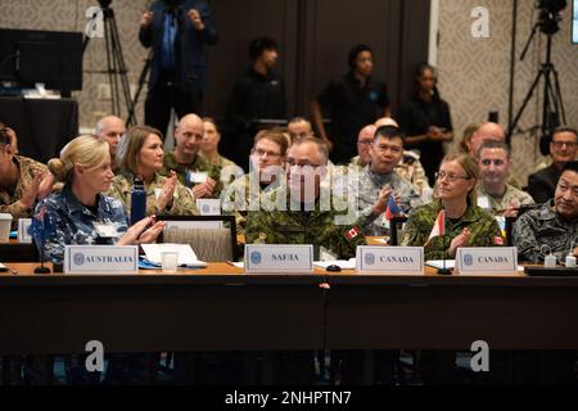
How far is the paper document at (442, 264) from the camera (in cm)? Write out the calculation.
Edge pixels: (425, 264), (455, 264)
Physical size ≈ 13.0 cm
Apparent size = 455 − 425 = 30 px
Focal length ≈ 1680 px
Distance = focal length × physical size ÷ apparent size = 1680 × 13.0 ÷ 30 = 728.0 cm
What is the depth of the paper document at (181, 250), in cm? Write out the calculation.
Edge pixels: (146, 259), (205, 262)
Physical size ≈ 24.3 cm
Apparent size = √((205 − 146)² + (262 − 259)²) = 59 px
Distance = focal length × physical size ÷ apparent size = 1680 × 24.3 ÷ 59 = 691.9 cm
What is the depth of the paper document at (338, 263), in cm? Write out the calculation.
Edge pixels: (313, 263), (356, 263)
Physical size ≈ 18.0 cm
Apparent size = 356 − 313 = 43 px
Distance = focal length × physical size ÷ apparent size = 1680 × 18.0 ÷ 43 = 703.3 cm
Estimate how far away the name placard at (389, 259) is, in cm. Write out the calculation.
Edge pixels: (355, 259), (424, 260)
Physical size ≈ 27.8 cm
Apparent size = √((424 − 355)² + (260 − 259)²) = 69 px
Distance = focal length × physical size ÷ apparent size = 1680 × 27.8 ÷ 69 = 676.9 cm
